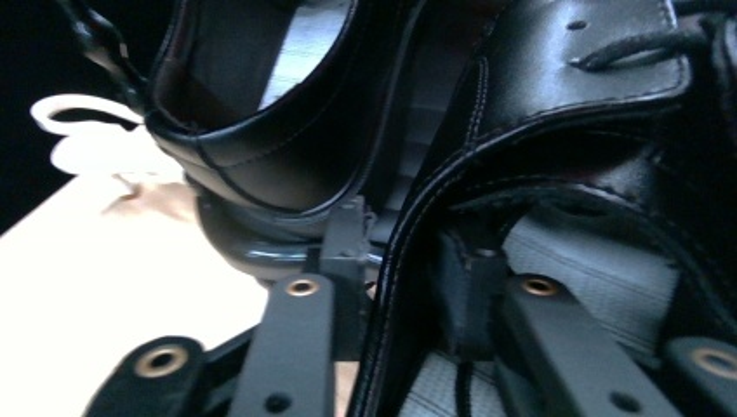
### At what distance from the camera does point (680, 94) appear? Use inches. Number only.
2.7

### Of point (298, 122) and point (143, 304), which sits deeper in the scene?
point (143, 304)

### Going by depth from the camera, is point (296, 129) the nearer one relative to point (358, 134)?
yes

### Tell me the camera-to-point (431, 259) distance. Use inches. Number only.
3.6

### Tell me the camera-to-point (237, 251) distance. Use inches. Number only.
7.8

